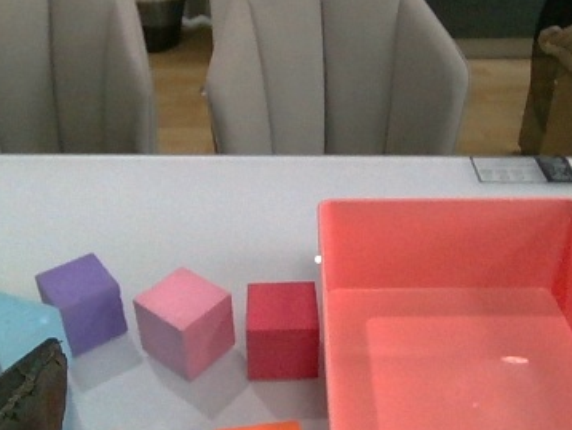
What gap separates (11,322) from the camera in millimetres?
475

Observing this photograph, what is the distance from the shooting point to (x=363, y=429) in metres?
0.502

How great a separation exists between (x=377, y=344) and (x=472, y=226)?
0.144 m

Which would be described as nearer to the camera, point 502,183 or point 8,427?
point 8,427

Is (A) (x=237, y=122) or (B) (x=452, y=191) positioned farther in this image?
(A) (x=237, y=122)

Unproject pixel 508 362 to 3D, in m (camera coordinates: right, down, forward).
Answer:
(0.197, 0.130, 0.562)

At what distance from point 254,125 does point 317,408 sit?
0.654 meters

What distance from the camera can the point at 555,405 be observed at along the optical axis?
521mm

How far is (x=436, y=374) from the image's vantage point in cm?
55.0

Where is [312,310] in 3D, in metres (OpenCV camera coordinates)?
(0.022, 0.080, 0.532)

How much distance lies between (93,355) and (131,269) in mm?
131

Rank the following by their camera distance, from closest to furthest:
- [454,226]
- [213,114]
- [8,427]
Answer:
[8,427], [454,226], [213,114]

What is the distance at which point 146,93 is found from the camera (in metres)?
1.113

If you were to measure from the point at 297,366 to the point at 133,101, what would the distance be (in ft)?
2.354

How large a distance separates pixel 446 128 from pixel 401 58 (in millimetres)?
145

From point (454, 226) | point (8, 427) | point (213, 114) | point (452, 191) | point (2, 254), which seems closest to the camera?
point (8, 427)

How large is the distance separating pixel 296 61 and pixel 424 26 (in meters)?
0.223

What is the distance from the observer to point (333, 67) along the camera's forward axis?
112.1 cm

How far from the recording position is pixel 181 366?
549mm

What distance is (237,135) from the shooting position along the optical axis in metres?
1.062

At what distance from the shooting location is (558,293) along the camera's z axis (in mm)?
623

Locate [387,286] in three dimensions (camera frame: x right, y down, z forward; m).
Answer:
(0.103, 0.073, 0.646)

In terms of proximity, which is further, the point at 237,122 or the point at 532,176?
the point at 237,122
